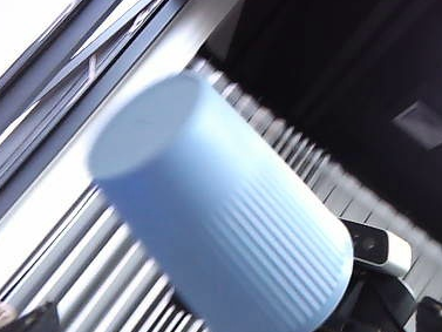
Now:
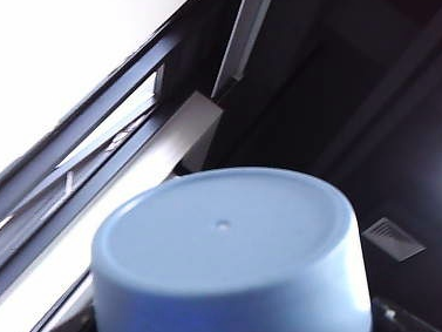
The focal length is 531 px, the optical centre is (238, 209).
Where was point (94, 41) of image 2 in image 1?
out of view
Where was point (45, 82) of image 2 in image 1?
out of view
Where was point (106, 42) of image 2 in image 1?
out of view
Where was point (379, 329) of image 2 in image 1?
on the gripper
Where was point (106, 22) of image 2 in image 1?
out of view
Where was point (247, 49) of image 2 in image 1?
out of view
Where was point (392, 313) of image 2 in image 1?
on the gripper
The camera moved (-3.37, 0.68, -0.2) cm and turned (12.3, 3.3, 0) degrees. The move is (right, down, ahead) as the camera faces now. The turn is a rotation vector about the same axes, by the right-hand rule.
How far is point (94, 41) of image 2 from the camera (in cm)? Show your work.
In image 1: out of view, so can't triangulate
Estimated depth ≈ 149.6 cm
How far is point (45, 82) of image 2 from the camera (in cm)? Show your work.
In image 1: out of view, so can't triangulate
Estimated depth ≈ 139.2 cm
